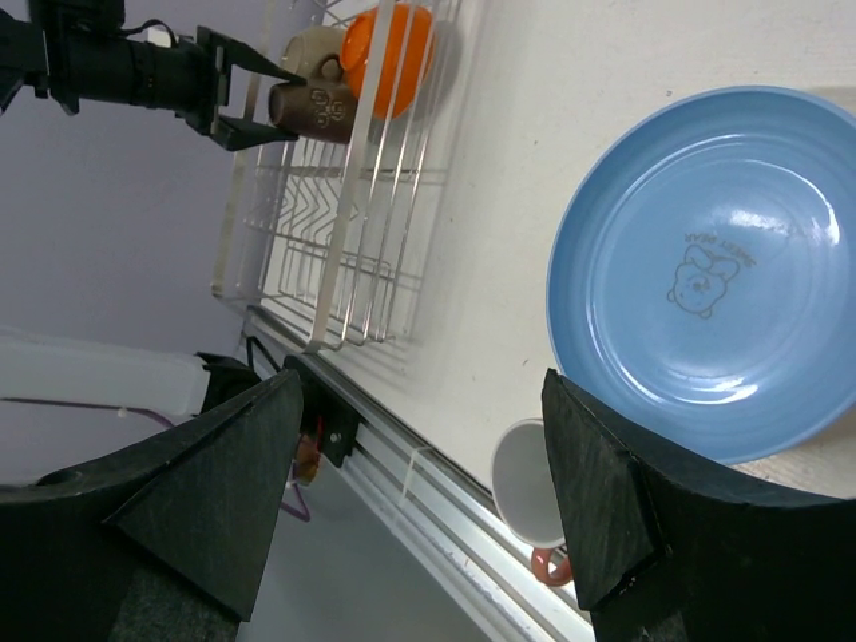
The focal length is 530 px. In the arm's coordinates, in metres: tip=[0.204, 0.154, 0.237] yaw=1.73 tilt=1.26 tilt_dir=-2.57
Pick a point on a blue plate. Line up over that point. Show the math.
Blue plate: at (702, 277)
Going straight down, the gripper lands at: (727, 399)
Offset right in the picture ≈ -0.008 m
Offset up in the picture ≈ 0.068 m
Picture right, in the arm's axes = (cos(yaw), sin(yaw)) = (cos(1.73), sin(1.73)) = (-0.159, 0.987)
Picture up, in the arm's axes = (-sin(yaw), cos(yaw)) = (-0.987, -0.159)
Move = offset right * picture right + offset up * picture up = -0.008 * (-0.159, 0.987) + 0.068 * (-0.987, -0.159) = (-0.066, -0.019) m
New position = tip + move = (0.204, 0.154) + (-0.066, -0.019) = (0.138, 0.135) m
Distance to move = sqrt((-0.066)^2 + (-0.019)^2) = 0.069 m
Already lined up (within 0.02 m)? 0.069 >= 0.02, so no
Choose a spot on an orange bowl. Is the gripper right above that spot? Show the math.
Orange bowl: at (417, 47)
Going straight down, the gripper lands at: (727, 399)
Offset right in the picture ≈ -0.239 m
Offset up in the picture ≈ 0.337 m
Picture right, in the arm's axes = (cos(yaw), sin(yaw)) = (cos(1.73), sin(1.73)) = (-0.159, 0.987)
Picture up, in the arm's axes = (-sin(yaw), cos(yaw)) = (-0.987, -0.159)
Move = offset right * picture right + offset up * picture up = -0.239 * (-0.159, 0.987) + 0.337 * (-0.987, -0.159) = (-0.295, -0.289) m
New position = tip + move = (0.204, 0.154) + (-0.295, -0.289) = (-0.091, -0.135) m
Distance to move = sqrt((-0.295)^2 + (-0.289)^2) = 0.413 m
Lined up (within 0.02 m)? 0.413 >= 0.02, so no
